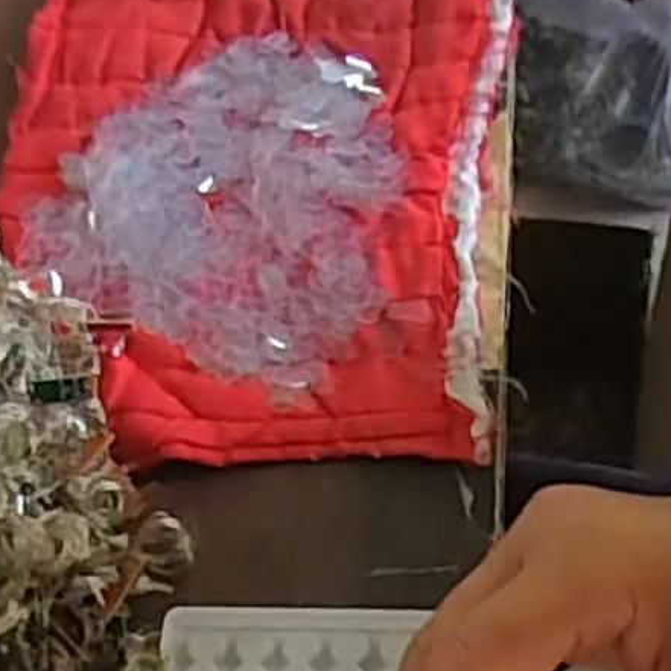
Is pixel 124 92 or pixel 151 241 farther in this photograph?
pixel 124 92

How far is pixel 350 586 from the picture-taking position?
0.384 metres

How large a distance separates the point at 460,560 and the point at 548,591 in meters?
0.151

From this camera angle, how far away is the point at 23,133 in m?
0.542

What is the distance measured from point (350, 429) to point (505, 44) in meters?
0.222

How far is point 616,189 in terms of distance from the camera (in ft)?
4.600

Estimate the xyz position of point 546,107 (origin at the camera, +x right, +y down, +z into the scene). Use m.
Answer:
(0.288, -0.305, 1.533)

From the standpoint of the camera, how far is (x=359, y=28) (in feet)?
1.847

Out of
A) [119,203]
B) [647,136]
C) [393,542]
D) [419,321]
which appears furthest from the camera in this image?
[647,136]

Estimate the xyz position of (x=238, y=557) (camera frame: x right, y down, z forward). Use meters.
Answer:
(-0.035, 0.081, 0.397)

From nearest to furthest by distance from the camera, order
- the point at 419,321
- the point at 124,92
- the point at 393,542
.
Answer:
the point at 393,542 < the point at 419,321 < the point at 124,92

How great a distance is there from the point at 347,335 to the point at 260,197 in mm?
84

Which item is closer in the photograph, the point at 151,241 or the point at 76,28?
the point at 151,241

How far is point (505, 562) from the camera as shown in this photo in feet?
0.817

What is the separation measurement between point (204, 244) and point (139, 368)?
2.57 inches

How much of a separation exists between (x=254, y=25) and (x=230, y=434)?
0.246 metres

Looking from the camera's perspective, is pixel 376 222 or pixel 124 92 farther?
pixel 124 92

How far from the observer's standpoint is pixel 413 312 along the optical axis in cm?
44.8

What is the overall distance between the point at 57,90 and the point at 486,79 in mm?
201

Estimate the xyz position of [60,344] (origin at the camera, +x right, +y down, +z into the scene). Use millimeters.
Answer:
(-107, 5, 444)

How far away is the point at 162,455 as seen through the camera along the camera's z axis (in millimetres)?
414

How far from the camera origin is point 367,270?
1.528 ft

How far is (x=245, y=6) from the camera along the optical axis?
1.898 ft
